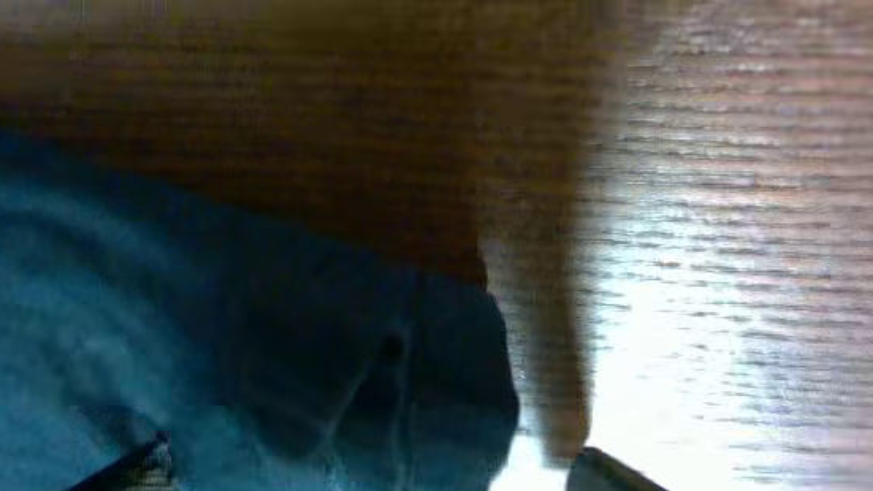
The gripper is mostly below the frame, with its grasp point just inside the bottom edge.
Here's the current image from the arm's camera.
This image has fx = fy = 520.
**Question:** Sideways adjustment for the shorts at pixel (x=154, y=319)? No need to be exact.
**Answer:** 3 cm to the left

